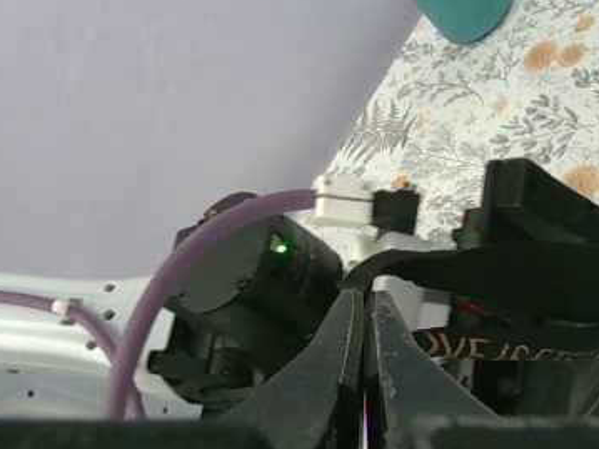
Say the depth of the spot at pixel (x=484, y=286). Round it.
=> 9 in.
How far is the spot at pixel (x=84, y=49) to the spot at pixel (x=371, y=266)? Round it.
=> 27 in.
Which one is more distant from the lens: the spot at pixel (x=539, y=119) or the spot at pixel (x=181, y=156)?
=> The spot at pixel (x=181, y=156).
Which object, the spot at pixel (x=9, y=92) or the spot at pixel (x=89, y=317), has more distance to the camera?
=> The spot at pixel (x=9, y=92).
Need the closer of the spot at pixel (x=84, y=49) and the spot at pixel (x=371, y=266) to the camera.
=> The spot at pixel (x=371, y=266).
How far from the spot at pixel (x=539, y=119) is the spot at pixel (x=484, y=286)? Round it.
=> 18 in.
Determine the distance from the spot at pixel (x=181, y=156) to the spot at pixel (x=9, y=92). Round it.
=> 8 in.
